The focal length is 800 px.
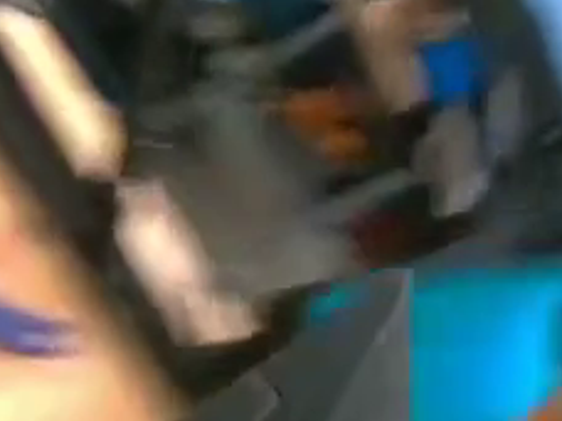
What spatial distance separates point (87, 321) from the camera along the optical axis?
0.624m

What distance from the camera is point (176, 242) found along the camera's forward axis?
80.0 cm

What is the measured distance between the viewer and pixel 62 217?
635 millimetres

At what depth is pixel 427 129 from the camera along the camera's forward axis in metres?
0.359

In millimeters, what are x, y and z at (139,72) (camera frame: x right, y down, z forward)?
(-96, -98, 588)

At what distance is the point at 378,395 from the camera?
0.081 meters

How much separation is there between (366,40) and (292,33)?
0.813 ft

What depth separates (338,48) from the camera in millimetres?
2695

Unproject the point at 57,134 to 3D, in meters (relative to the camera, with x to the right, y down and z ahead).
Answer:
(-0.173, -0.063, 0.686)

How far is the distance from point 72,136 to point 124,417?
24.7 cm

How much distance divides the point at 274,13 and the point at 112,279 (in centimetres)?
216.7

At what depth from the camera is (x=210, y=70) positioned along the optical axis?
2.741 meters

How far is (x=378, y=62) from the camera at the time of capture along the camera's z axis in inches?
105.45

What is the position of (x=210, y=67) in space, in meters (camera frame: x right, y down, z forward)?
(-0.220, -0.478, 2.740)

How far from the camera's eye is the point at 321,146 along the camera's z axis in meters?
2.777

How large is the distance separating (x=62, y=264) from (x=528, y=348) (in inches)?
17.94

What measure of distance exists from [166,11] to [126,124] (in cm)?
8.5
